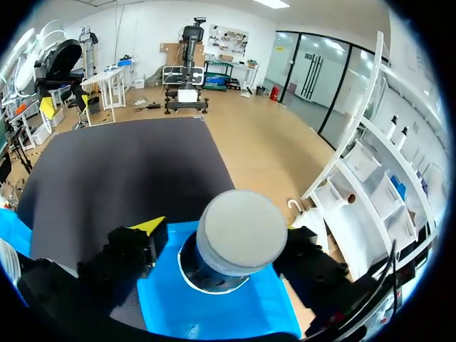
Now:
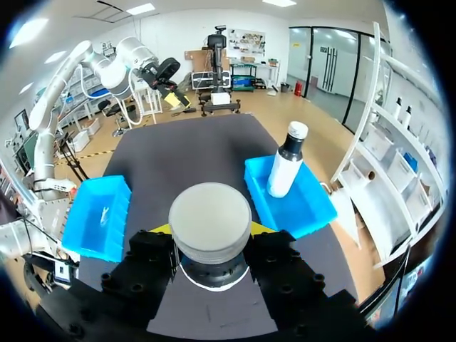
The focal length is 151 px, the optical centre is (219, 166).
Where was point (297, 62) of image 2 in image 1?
[278, 66]
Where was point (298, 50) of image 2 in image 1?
[281, 55]
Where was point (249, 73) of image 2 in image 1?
[225, 72]
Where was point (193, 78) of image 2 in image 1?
[164, 72]
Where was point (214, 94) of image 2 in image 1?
[180, 90]
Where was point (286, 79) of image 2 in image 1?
[262, 82]
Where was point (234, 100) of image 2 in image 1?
[203, 99]
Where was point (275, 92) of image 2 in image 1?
[249, 94]
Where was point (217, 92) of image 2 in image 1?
[184, 89]
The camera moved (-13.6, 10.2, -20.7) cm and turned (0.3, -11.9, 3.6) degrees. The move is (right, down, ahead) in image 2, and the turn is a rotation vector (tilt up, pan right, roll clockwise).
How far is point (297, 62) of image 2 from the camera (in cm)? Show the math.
In image 1: (278, 66)
Lens distortion: too large to triangulate
Depth by eye ≈ 316.2 cm
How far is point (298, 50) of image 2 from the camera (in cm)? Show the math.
In image 1: (281, 55)
Lens distortion: too large to triangulate
Depth by eye ≈ 288.6 cm
